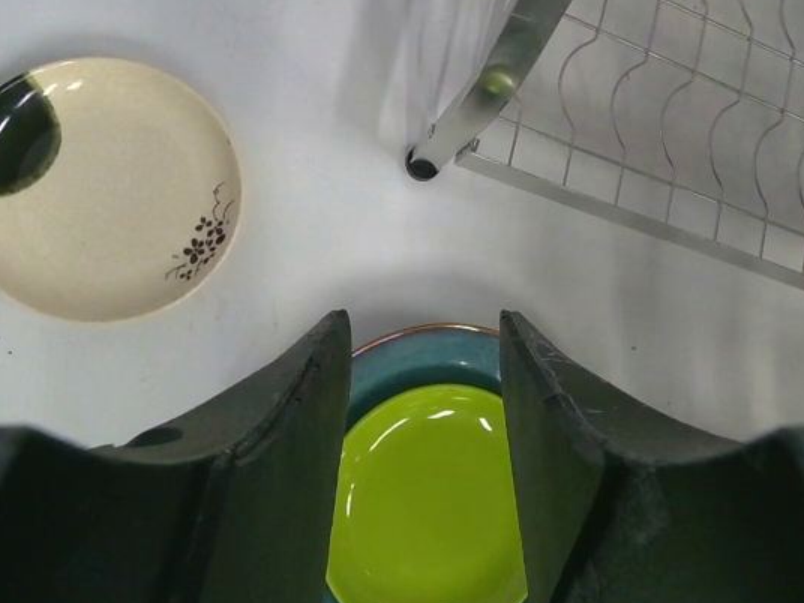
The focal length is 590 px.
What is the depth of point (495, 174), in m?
0.396
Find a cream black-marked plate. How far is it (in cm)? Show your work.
Location: (99, 216)
Edge pixels: (94, 59), (94, 320)
Span in the image = 320 - 59 = 261 px
True span ≈ 14.9 cm
Depth = focal length · true span / span in the image = 590 · 14.9 / 261 = 33.7 cm
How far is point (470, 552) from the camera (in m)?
0.365
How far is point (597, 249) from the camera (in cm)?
41.9
